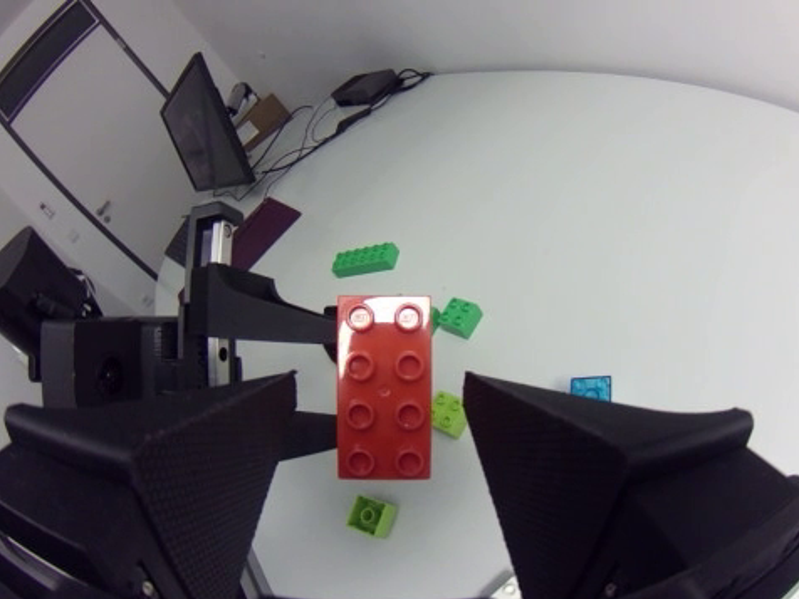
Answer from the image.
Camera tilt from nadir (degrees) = 48
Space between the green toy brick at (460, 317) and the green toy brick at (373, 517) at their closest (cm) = 16.8
